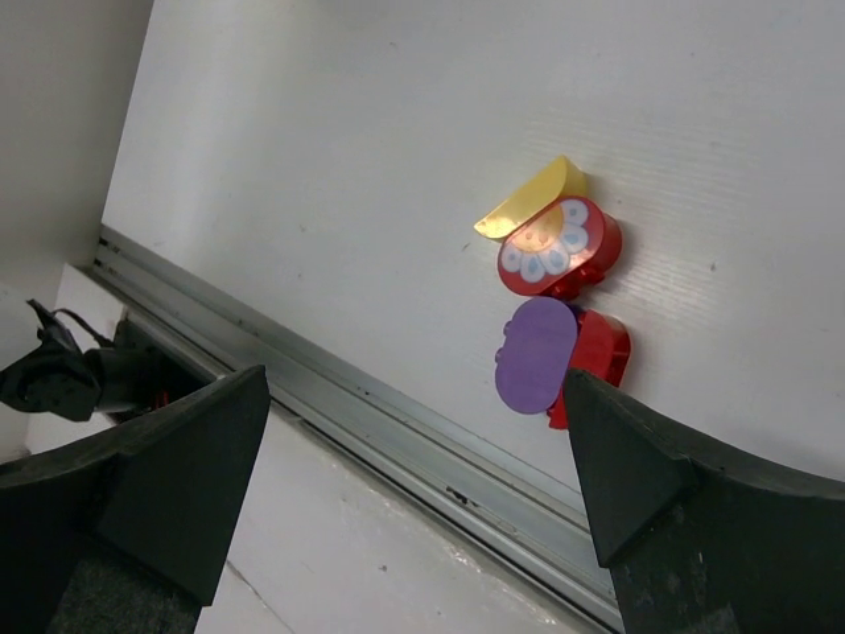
Input: If the gripper moves right in the camera's view, relative to the red block at pixel (601,349) is it heading away from it or toward it?
Output: Toward it.
Input: In the camera image, with column numbers increasing rightward, does the purple disc at pixel (535,354) have a larger or smaller column number than the gripper?
Output: Larger.
